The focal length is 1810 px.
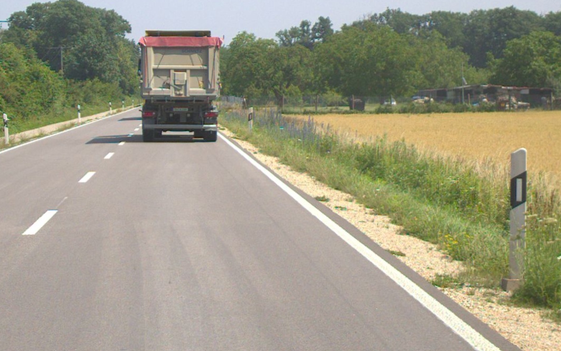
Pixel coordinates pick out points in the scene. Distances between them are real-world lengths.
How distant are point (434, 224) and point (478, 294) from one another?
6322mm

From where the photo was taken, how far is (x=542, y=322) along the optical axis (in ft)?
42.6

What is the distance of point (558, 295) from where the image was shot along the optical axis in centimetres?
1387

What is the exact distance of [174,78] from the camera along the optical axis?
5731 centimetres

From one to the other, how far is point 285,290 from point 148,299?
1.30 meters

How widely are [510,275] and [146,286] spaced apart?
3434mm

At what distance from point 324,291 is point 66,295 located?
206cm

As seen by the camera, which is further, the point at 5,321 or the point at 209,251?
the point at 209,251

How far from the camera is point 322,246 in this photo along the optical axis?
18395 mm

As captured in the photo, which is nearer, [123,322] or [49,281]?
[123,322]

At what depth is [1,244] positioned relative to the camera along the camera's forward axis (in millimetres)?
18542

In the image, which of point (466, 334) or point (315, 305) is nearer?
point (466, 334)

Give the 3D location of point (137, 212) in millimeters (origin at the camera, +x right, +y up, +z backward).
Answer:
(-1849, -476, -23475)

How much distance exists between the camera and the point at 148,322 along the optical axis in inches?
484

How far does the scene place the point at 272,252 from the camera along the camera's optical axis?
17.8 metres

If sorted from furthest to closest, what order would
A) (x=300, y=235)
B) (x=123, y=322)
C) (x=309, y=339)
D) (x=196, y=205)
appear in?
1. (x=196, y=205)
2. (x=300, y=235)
3. (x=123, y=322)
4. (x=309, y=339)

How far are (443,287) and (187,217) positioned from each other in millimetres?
8166

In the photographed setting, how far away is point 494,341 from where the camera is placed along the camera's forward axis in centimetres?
1144

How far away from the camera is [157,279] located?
15057 millimetres

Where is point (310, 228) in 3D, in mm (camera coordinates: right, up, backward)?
(341, -593, -20529)

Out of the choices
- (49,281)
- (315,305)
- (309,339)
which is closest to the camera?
(309,339)

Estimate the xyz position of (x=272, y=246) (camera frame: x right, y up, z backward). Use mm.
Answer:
(-79, -712, -18387)

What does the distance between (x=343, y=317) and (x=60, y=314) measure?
1.98m
